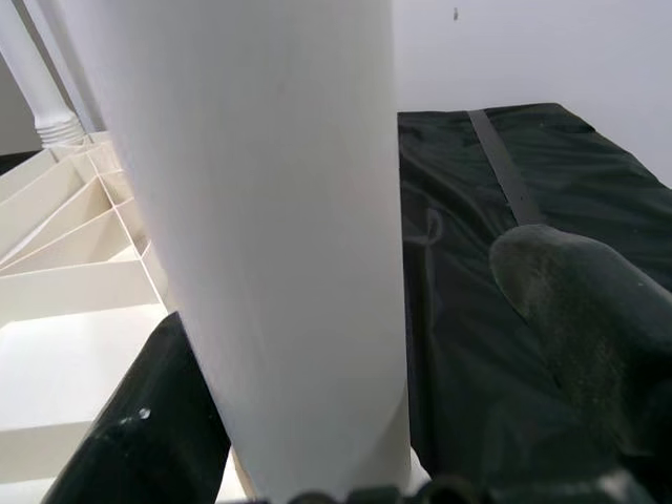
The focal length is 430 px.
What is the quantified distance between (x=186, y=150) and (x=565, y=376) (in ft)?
0.23

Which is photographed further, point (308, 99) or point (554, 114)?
point (554, 114)

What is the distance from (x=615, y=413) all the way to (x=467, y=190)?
342 millimetres

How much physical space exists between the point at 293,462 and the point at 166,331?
0.102 feet

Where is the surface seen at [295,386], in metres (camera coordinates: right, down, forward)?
(-0.006, 0.021, 0.063)

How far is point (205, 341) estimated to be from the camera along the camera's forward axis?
0.206 feet

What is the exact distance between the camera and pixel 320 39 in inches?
1.95

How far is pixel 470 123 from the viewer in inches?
21.41

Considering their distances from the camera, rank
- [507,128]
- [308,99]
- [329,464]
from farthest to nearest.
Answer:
[507,128]
[329,464]
[308,99]

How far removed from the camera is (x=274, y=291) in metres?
0.06

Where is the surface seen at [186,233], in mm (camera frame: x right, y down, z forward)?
(-20, -2, 57)

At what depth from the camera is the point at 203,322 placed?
0.200 ft

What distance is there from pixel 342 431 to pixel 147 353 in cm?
3.4

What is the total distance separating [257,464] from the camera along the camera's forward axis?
7.3 cm

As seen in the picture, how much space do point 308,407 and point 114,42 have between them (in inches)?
2.17

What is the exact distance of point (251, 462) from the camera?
73 mm

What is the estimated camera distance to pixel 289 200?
5.5 centimetres

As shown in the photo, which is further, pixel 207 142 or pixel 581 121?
pixel 581 121

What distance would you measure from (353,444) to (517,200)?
344 mm

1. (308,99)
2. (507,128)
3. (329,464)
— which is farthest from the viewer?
(507,128)

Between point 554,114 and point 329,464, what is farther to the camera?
point 554,114

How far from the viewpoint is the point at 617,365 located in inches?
2.34

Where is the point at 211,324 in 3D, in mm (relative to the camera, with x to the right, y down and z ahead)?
(-18, 11, 60)
